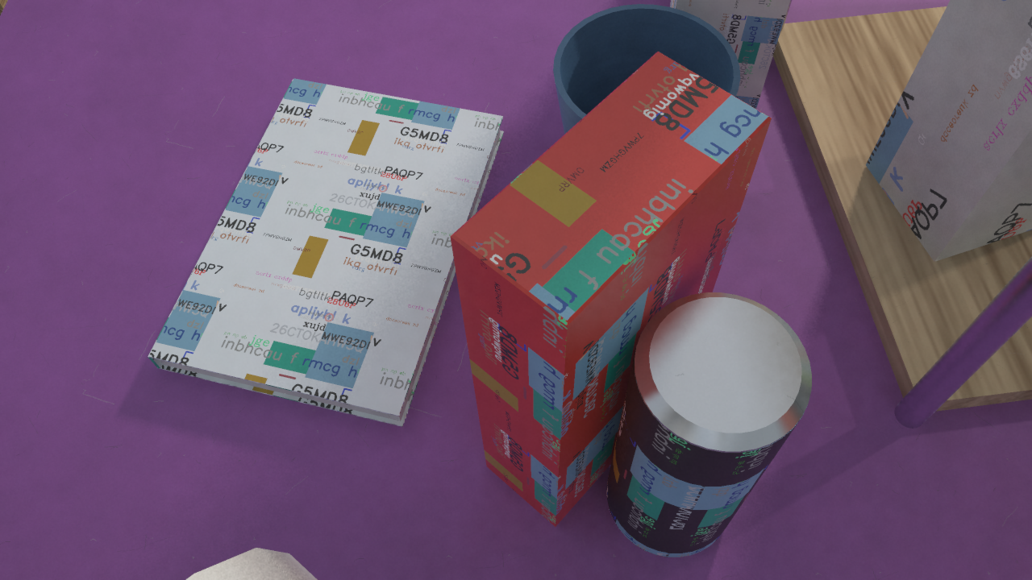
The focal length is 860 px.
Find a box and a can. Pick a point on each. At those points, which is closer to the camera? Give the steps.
Box: pixel (596, 269), depth ≈ 21.8 cm
Can: pixel (703, 419), depth ≈ 24.9 cm
Depths: 21.8 < 24.9
Answer: box
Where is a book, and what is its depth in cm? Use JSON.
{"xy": [334, 252], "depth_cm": 42.6}
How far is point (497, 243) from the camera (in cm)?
22.3
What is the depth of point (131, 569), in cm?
36.3
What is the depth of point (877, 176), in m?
0.439
